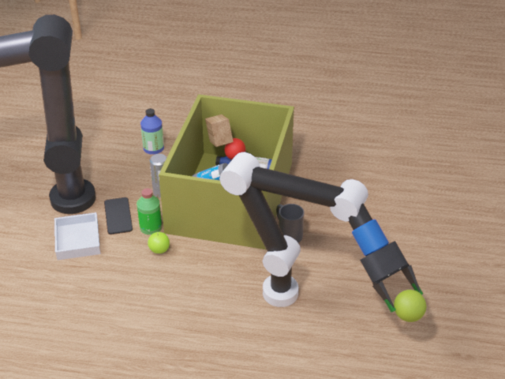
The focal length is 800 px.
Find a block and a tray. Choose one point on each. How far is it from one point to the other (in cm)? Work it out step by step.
Block: pixel (218, 130), depth ≈ 240.4 cm
Tray: pixel (76, 236), depth ≈ 230.4 cm
Offset across the image ≈ 50.9 cm
Depth offset = 240.4 - 230.4 = 10.0 cm
Total distance = √(offset across the image² + depth offset²) = √(50.9² + 10.0²) = 51.9 cm
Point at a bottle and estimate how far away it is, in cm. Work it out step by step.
Location: (149, 212)
Edges: (137, 213), (160, 210)
Size in pixels = √((160 - 137)² + (213 - 210)²) = 23 px
True size ≈ 6.4 cm
Depth = focal length · true size / size in pixels = 800 · 6.4 / 23 = 222.6 cm
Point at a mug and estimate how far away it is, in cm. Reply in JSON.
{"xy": [291, 220], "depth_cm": 222.3}
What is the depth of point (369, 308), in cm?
210.3
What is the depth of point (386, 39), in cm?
316.2
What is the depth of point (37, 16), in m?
3.30
